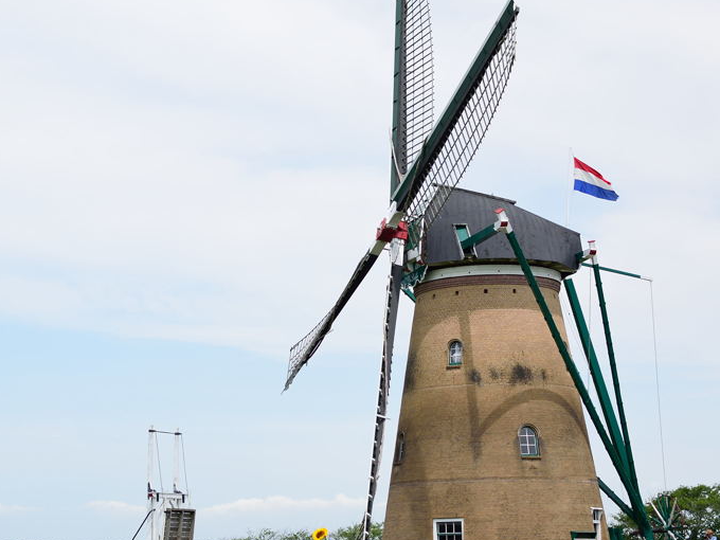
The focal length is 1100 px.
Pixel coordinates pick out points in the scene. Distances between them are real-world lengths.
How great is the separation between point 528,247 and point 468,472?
23.3 feet

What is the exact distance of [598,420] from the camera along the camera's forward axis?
33.1 metres

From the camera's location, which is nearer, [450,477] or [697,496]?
[450,477]

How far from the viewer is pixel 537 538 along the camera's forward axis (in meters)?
32.1

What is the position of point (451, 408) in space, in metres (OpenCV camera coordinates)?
(2.74, 4.14, 33.20)

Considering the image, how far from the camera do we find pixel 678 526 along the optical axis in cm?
3638

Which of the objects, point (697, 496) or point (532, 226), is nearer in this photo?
point (532, 226)

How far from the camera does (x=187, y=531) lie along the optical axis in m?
35.3

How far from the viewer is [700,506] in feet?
240

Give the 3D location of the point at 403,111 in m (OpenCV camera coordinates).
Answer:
(1.43, -5.17, 36.23)

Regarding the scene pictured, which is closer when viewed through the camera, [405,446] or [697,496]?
[405,446]

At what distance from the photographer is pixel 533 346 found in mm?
33725

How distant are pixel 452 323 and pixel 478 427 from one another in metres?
3.28

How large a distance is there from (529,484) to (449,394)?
3519mm

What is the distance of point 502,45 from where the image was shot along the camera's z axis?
3018 cm

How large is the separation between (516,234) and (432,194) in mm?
3018

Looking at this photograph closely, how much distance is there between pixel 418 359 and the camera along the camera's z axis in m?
34.5

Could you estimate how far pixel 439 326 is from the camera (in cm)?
3412

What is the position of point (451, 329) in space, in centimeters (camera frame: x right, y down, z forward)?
(280, 183, 3388)

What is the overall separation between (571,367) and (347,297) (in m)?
7.46

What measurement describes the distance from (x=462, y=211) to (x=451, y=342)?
4.08m
